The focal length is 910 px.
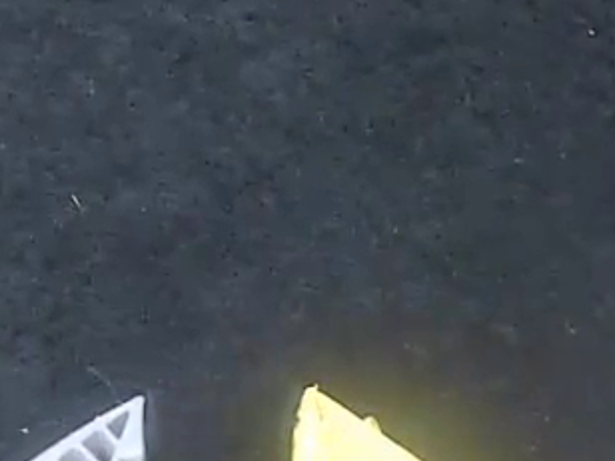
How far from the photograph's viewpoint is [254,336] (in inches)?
7.48

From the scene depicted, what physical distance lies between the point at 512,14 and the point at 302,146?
6.4 cm

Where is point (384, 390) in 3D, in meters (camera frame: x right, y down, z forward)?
(0.017, 0.034, 0.195)

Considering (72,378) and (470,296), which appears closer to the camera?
(72,378)

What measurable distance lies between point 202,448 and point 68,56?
0.09 m

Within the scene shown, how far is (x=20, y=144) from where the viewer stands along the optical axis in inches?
7.32

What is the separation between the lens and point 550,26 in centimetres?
22.8

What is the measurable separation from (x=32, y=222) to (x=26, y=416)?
3.9 centimetres

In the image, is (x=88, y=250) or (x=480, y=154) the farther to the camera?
(x=480, y=154)

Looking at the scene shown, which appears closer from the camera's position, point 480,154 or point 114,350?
point 114,350

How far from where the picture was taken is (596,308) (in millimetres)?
213

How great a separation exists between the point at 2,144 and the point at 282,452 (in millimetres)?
86

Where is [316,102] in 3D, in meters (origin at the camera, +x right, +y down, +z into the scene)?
(0.002, -0.029, 0.206)

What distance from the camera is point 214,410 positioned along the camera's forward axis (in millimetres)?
184

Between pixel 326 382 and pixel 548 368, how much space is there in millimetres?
52

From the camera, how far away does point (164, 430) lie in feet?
0.59

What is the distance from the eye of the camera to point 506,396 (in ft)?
0.66

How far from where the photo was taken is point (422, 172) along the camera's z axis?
0.21 m

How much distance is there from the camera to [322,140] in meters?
0.20

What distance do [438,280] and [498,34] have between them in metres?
0.06

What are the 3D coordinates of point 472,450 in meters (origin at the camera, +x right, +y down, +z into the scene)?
(0.036, 0.048, 0.197)
